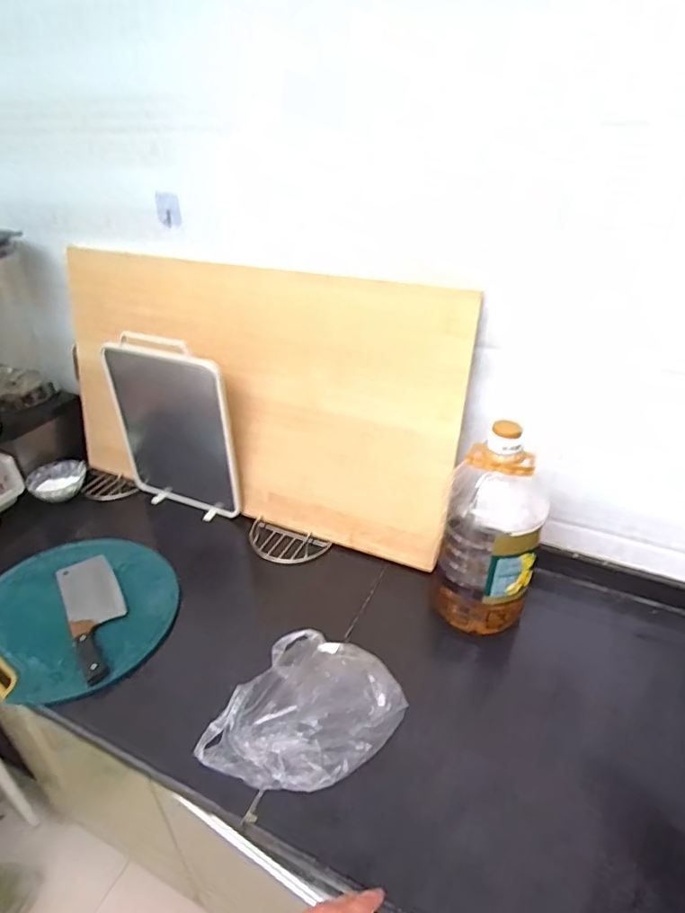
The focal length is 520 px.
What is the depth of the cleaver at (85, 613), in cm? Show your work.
Opposite edges: (70, 565), (105, 677)
Real span ≈ 20.1 cm
Span in the image = √((105 − 70)² + (677 − 565)²) = 117 px
Depth = focal length × real span ÷ span in the image = 520 × 20.1 ÷ 117 = 89.3 cm
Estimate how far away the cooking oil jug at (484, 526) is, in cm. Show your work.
Opposite edges: (516, 422), (472, 634)
Real span ≈ 33.6 cm
Span in the image = √((516 − 472)² + (634 − 422)²) = 217 px
Depth = focal length × real span ÷ span in the image = 520 × 33.6 ÷ 217 = 80.5 cm
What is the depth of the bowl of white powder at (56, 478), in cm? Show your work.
Opposite edges: (25, 485), (86, 475)
Real span ≈ 14.1 cm
Span in the image = √((86 − 25)² + (485 − 475)²) = 62 px
Depth = focal length × real span ÷ span in the image = 520 × 14.1 ÷ 62 = 118.3 cm
